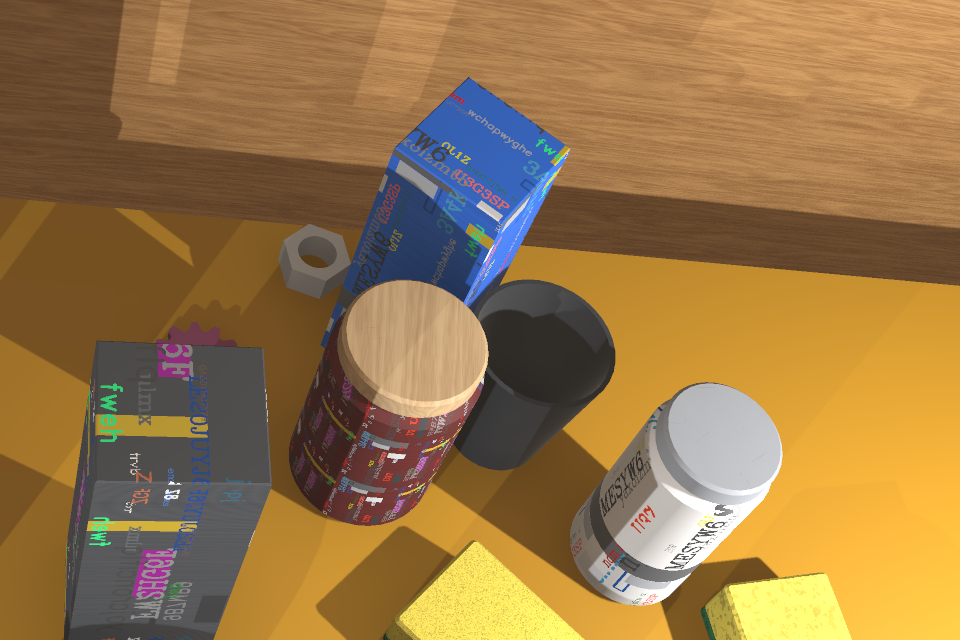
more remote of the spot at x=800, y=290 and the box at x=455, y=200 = The spot at x=800, y=290.
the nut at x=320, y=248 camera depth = 0.929 m.
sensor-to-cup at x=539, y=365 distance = 0.893 m.
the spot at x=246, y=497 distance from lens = 0.609 m.
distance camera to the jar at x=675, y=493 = 0.759 m.
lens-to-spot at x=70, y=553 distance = 0.732 m.
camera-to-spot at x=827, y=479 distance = 0.956 m.
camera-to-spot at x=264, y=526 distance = 0.821 m.
